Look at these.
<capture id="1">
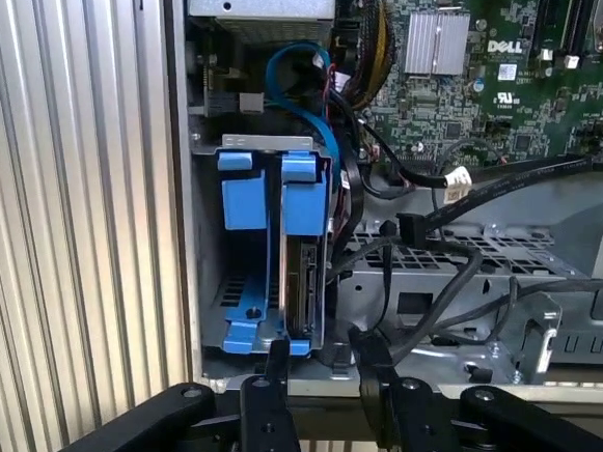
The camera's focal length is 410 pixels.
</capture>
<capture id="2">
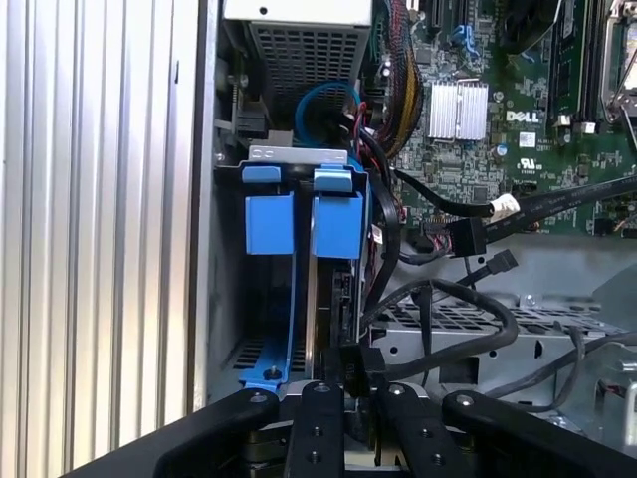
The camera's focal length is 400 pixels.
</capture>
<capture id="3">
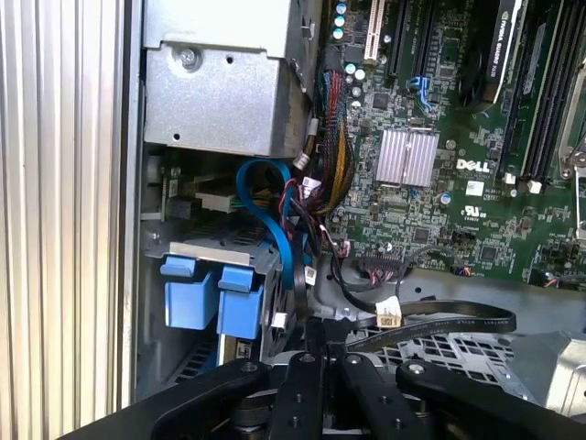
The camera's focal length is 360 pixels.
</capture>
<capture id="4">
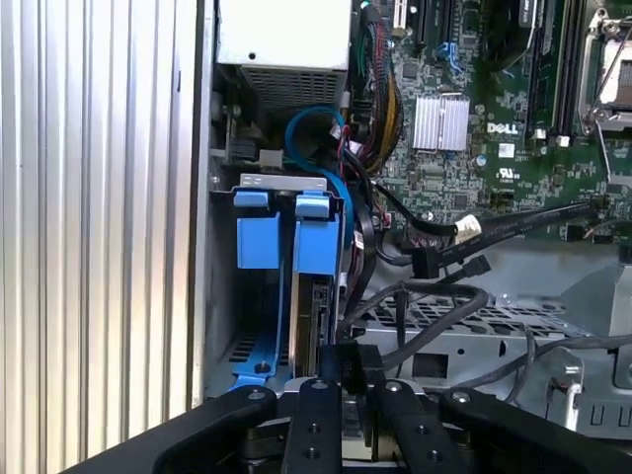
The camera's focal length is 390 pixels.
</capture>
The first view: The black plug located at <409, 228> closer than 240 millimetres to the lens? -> yep
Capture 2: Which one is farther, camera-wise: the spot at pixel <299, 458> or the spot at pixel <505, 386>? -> the spot at pixel <505, 386>
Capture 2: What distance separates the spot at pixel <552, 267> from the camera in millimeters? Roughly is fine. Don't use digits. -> three hundred twenty-seven millimetres
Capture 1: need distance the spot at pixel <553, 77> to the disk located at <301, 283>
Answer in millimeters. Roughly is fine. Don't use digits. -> two hundred sixty-two millimetres
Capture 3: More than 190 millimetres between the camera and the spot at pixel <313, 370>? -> nope
